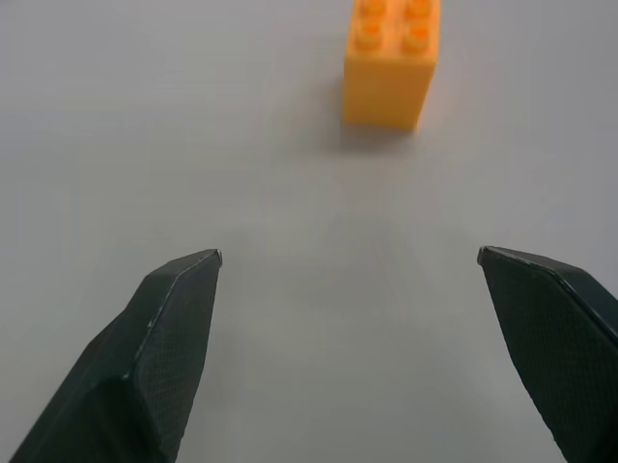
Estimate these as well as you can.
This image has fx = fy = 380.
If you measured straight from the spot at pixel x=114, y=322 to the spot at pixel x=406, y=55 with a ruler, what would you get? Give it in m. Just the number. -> 0.114
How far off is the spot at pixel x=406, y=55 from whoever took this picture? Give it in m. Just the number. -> 0.123
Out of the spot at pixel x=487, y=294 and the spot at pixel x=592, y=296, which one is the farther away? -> spot at pixel x=487, y=294
